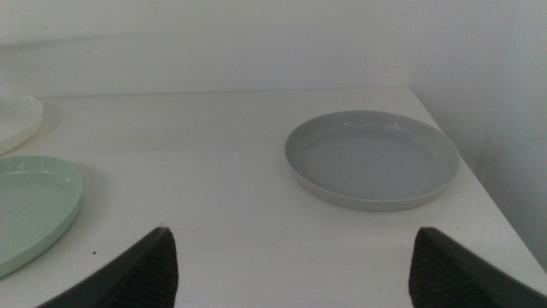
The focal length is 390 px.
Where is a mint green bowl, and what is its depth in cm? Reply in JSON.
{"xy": [31, 210], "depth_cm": 37.8}
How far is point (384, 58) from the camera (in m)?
0.597
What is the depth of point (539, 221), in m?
0.499
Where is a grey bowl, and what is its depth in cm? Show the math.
Pixel: (371, 158)
Edges: (285, 152), (457, 169)
Apparent span = sqrt((457 - 285)^2 + (169 - 152)^2) = 173 px
True span: about 17.9 cm
Distance from the camera = focal length * true span / apparent span = 390 * 17.9 / 173 = 40.4 cm
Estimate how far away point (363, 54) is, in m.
0.593
